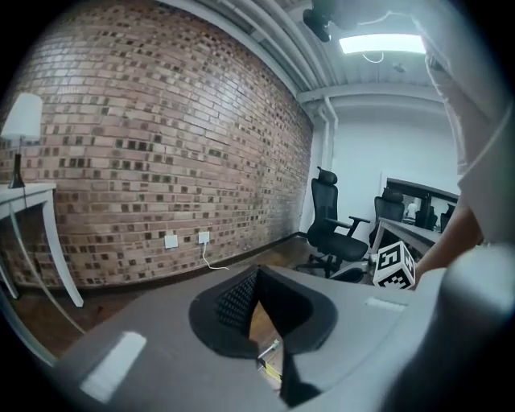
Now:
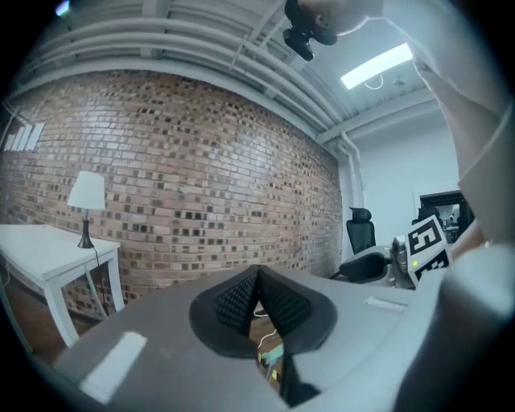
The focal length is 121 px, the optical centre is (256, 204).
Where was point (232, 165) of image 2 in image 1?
[193, 93]
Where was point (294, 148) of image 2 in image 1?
[271, 96]
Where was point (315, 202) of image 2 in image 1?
[282, 157]
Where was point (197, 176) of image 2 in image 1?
[148, 100]
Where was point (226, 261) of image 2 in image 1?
[174, 203]
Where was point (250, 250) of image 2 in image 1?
[204, 194]
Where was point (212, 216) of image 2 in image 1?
[159, 148]
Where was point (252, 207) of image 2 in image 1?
[210, 144]
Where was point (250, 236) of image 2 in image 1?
[205, 177]
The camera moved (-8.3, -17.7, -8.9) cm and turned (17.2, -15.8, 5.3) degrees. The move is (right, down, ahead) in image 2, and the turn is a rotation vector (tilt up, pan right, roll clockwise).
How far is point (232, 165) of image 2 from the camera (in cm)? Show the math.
Same point in image 1: (193, 93)
Lens distortion: too large to triangulate
Estimated depth ≈ 100.1 cm
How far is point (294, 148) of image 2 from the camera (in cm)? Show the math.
Same point in image 1: (271, 96)
Lens distortion: too large to triangulate
Estimated depth ≈ 149.7 cm
